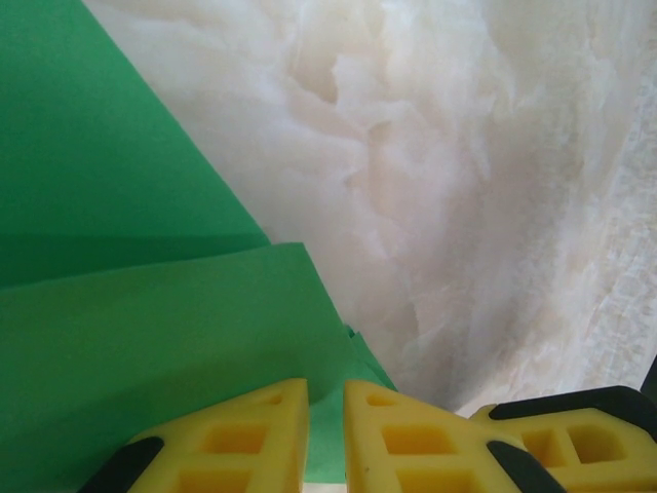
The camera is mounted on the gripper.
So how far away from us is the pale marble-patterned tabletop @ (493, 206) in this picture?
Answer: Approximately 13.7 cm.
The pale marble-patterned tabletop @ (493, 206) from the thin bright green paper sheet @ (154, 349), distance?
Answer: Approximately 11.6 cm.
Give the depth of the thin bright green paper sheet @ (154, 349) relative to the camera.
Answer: Approximately 6.4 cm.
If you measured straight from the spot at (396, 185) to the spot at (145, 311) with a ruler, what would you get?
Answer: Approximately 6.7 cm.
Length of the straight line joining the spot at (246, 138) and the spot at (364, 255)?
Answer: Approximately 4.2 cm.
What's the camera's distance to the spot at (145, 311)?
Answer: Approximately 6.3 cm.
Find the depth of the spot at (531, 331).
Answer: Approximately 18.1 cm.
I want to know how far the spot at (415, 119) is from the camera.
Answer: Approximately 10.2 cm.
